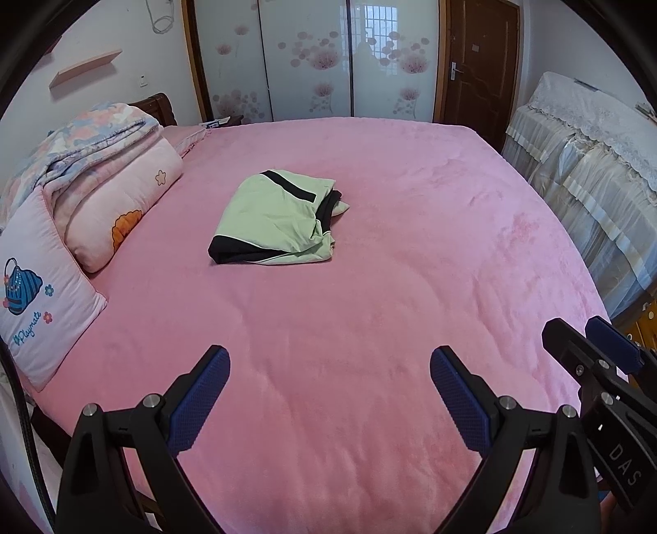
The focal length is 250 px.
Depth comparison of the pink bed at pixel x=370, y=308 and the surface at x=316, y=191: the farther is the surface at x=316, y=191.
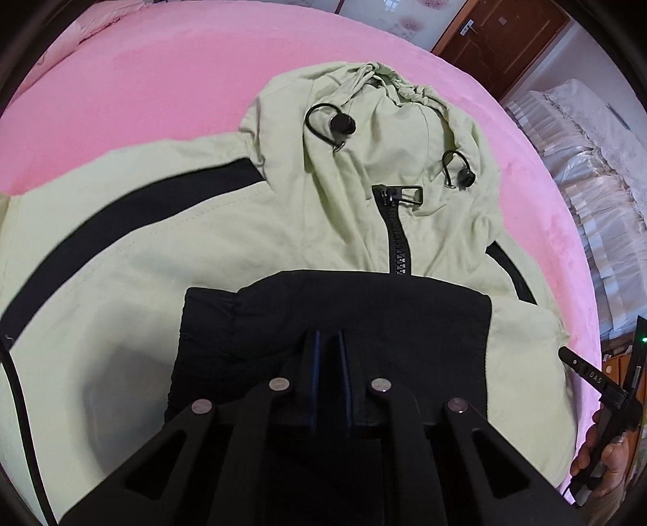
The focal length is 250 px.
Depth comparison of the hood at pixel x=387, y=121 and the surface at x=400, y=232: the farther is the hood at pixel x=387, y=121.
